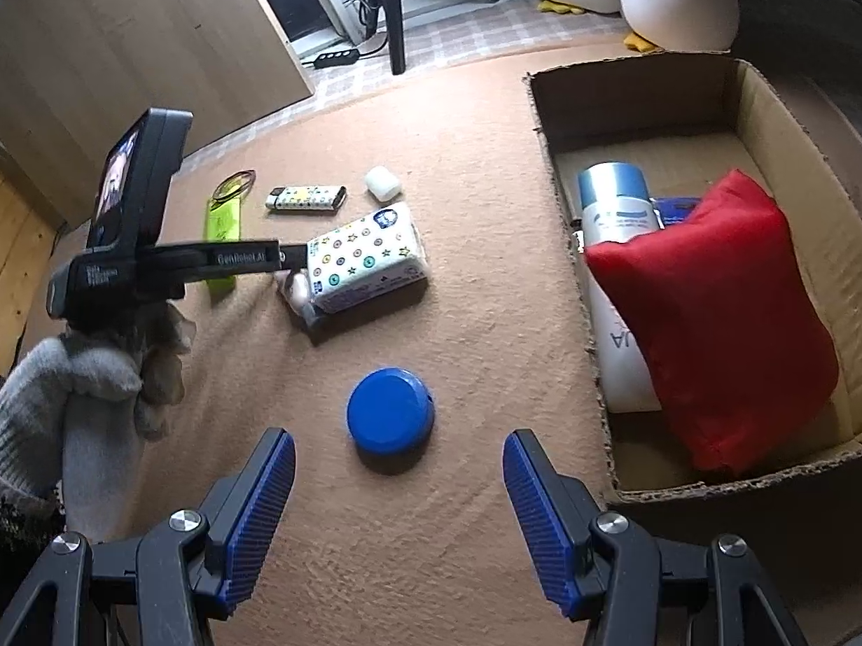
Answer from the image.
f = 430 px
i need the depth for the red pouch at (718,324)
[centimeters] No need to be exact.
about 14 centimeters
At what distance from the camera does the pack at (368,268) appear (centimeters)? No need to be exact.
about 26 centimeters
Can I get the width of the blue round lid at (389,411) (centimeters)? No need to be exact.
about 5 centimeters
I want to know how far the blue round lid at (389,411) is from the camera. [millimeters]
about 235 millimeters
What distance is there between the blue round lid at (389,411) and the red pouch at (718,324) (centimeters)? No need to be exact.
about 17 centimeters
